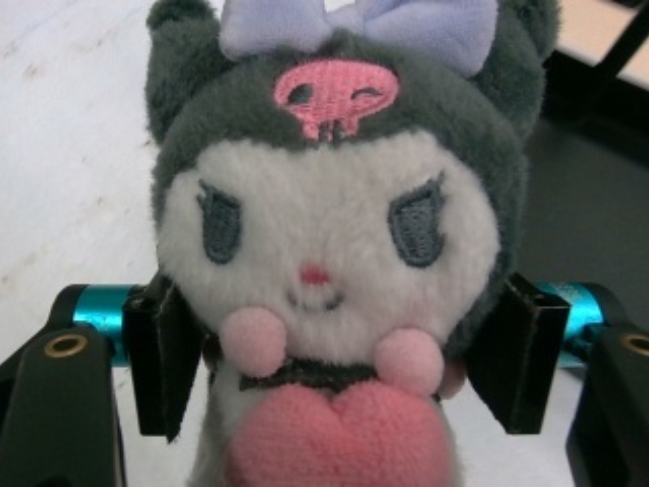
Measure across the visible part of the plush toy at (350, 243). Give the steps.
True size ≈ 5.1 cm
Edge pixels: (159, 243), (516, 243)
Apparent size = 516 - 159 = 357 px
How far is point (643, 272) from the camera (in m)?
0.225
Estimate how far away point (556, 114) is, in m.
0.271
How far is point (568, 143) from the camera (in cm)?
26.3
